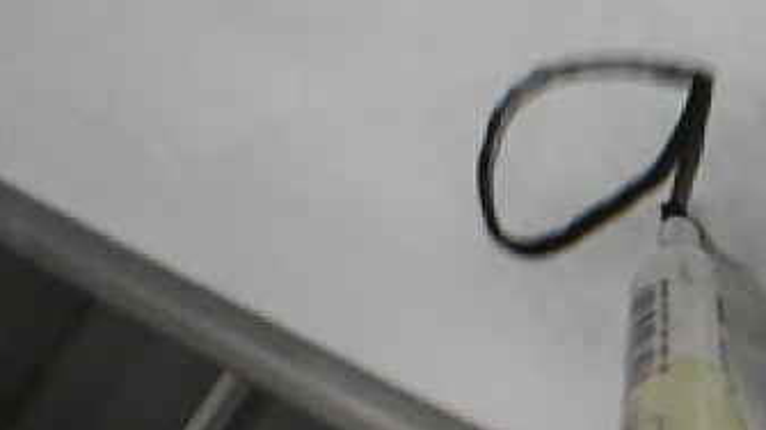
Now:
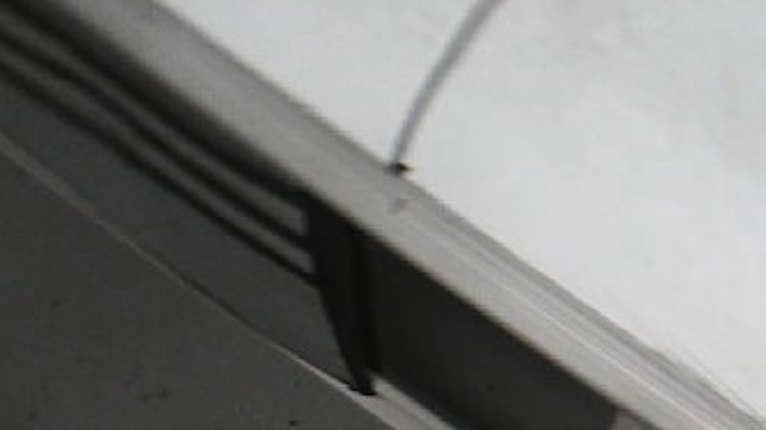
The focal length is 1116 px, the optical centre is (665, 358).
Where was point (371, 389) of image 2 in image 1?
out of view
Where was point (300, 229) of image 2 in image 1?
out of view
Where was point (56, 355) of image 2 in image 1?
out of view
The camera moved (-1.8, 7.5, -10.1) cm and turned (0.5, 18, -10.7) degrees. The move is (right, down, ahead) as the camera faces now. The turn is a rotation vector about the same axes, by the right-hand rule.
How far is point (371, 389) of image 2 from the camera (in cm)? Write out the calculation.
Same point in image 1: out of view, so can't triangulate
Estimated depth ≈ 68.5 cm
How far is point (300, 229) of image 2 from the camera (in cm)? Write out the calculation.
Same point in image 1: out of view, so can't triangulate
Estimated depth ≈ 49.1 cm
